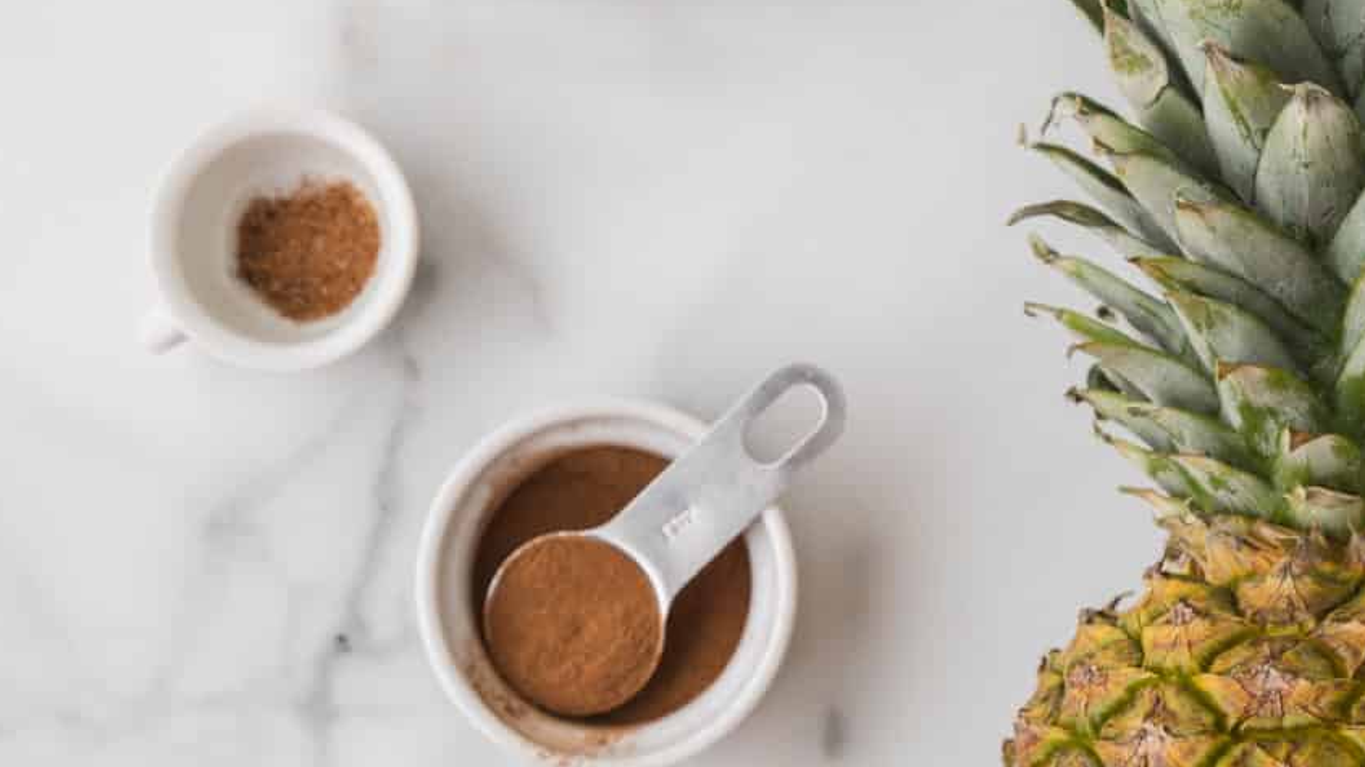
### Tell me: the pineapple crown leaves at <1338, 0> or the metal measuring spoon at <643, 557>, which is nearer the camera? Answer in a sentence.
The pineapple crown leaves are nearer.

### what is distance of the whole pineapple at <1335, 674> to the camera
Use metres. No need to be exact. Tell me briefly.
Somewhere near 0.48 meters.

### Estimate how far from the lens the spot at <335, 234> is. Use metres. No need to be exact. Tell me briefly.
0.59 meters or so.

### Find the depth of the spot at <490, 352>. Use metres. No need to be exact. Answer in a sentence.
The depth is 0.60 meters.

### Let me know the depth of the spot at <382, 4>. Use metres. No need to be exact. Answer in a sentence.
It's about 0.60 meters away.

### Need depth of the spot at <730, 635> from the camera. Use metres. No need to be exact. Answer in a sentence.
Its depth is about 0.58 meters.

